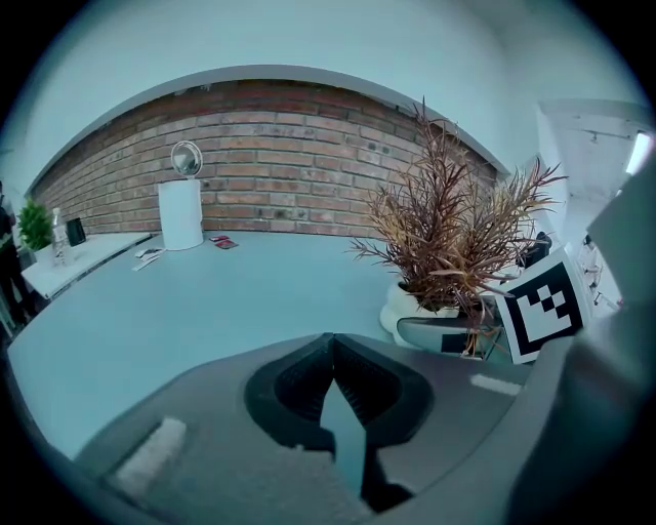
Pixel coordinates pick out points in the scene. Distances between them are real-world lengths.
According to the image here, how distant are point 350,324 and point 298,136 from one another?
0.690 m

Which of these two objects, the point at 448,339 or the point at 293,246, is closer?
the point at 448,339

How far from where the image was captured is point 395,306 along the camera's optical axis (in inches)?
7.74

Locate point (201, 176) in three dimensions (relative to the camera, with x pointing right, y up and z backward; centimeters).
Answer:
(-54.6, 35.6, -50.0)

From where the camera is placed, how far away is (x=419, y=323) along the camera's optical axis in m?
0.147

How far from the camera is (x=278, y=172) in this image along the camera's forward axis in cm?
57.0

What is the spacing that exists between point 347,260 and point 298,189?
1.273ft

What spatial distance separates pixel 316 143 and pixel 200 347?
726 millimetres

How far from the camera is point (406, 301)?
183mm

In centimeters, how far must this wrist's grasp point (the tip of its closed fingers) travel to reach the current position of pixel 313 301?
16.3

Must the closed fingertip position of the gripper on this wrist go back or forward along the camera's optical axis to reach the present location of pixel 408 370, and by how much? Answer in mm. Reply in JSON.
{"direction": "back", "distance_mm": 53}

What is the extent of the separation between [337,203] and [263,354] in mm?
671

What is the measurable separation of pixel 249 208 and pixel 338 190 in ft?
1.294

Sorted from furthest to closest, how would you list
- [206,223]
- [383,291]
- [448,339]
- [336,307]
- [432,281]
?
[206,223]
[383,291]
[336,307]
[432,281]
[448,339]

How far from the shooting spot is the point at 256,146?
0.508 meters

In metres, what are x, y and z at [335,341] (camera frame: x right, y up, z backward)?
(0.004, -0.054, -0.095)

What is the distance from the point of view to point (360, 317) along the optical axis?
9.62 inches

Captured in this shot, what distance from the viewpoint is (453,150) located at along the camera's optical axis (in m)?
0.639

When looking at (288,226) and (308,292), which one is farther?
(288,226)

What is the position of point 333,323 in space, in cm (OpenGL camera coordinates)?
(0.6, -9.7, -22.7)

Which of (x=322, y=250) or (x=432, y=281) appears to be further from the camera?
(x=322, y=250)

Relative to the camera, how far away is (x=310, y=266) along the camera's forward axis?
1.291 feet

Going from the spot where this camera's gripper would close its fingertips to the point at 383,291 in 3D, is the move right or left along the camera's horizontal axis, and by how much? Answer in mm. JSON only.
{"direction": "right", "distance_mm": 110}

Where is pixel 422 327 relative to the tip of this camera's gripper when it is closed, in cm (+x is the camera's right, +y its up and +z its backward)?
(9.1, -1.9, -3.3)

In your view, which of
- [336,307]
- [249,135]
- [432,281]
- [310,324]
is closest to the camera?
[432,281]

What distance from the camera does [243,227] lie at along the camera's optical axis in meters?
0.625

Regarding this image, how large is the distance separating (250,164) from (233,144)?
0.395ft
